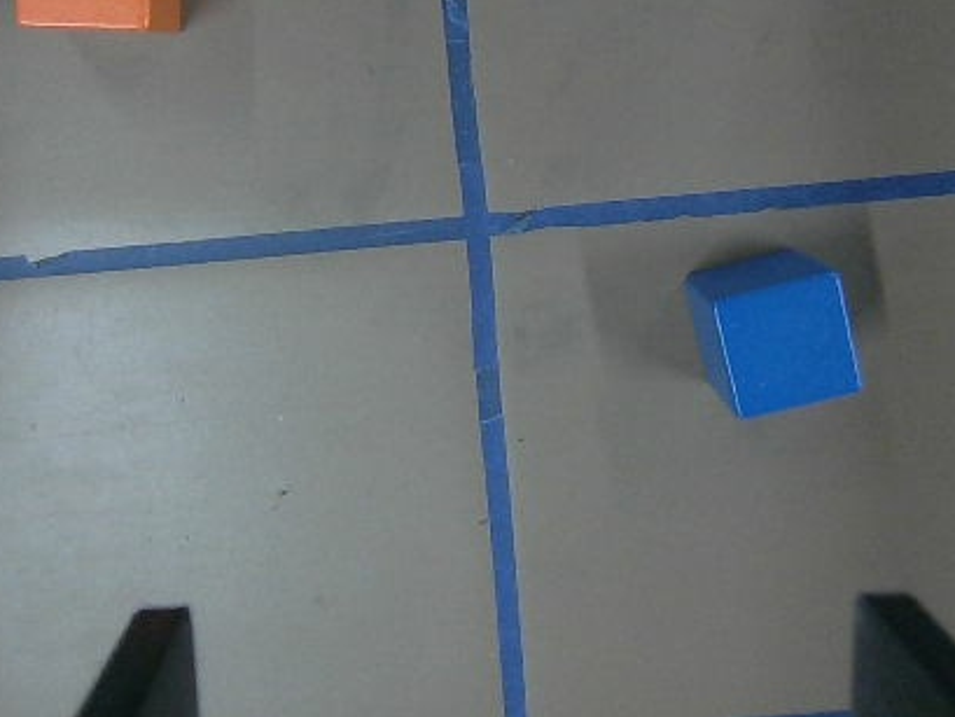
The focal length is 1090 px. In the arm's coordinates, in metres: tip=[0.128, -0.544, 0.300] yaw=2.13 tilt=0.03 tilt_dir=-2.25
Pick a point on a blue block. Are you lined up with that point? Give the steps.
Blue block: at (771, 321)
Going straight down, the gripper lands at: (475, 312)
Error right in the picture: about 0.111 m
Error up in the picture: about 0.002 m
Picture right, in the arm's axes = (cos(yaw), sin(yaw)) = (cos(2.13), sin(2.13)) = (-0.531, 0.848)
Picture up, in the arm's axes = (-sin(yaw), cos(yaw)) = (-0.848, -0.531)
Move = error right * picture right + error up * picture up = 0.111 * (-0.531, 0.848) + 0.002 * (-0.848, -0.531) = (-0.061, 0.093) m
Goal = tip + move = (0.128, -0.544) + (-0.061, 0.093) = (0.067, -0.451) m
Length of the move = sqrt((-0.061)^2 + 0.093^2) = 0.111 m
Lined up (within 0.02 m)? 0.111 >= 0.02, so no
